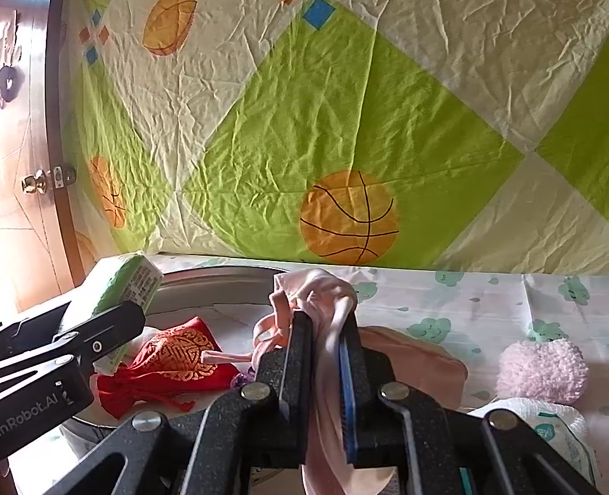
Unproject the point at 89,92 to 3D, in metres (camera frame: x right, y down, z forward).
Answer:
(-0.506, -0.351, 0.649)

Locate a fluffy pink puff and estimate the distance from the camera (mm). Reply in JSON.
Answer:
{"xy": [542, 369], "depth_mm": 193}

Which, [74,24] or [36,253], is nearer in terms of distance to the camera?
[74,24]

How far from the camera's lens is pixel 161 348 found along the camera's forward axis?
10.47 inches

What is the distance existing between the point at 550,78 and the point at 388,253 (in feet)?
1.089

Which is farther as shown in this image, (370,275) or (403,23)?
(370,275)

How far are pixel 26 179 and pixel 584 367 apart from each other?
1089 millimetres

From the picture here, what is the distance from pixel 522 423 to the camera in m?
0.061

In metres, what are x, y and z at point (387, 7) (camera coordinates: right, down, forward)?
(0.104, -0.306, 0.365)

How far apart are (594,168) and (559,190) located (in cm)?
6.1

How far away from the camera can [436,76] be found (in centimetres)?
37.2

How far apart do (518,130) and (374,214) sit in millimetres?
224

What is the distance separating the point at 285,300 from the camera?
0.136 meters

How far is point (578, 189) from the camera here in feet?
1.165

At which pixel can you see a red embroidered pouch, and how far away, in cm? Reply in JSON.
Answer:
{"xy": [169, 369], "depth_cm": 26.1}

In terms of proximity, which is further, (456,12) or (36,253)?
(36,253)

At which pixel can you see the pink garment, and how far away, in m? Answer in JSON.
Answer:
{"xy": [326, 410], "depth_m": 0.102}

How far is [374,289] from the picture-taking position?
1.508 ft

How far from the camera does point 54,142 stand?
70.6 centimetres

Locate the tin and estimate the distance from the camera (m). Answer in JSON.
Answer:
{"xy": [224, 280], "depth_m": 0.407}

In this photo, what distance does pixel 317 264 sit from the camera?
549 mm

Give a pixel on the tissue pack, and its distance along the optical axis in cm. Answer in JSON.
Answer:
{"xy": [123, 287], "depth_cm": 16.8}
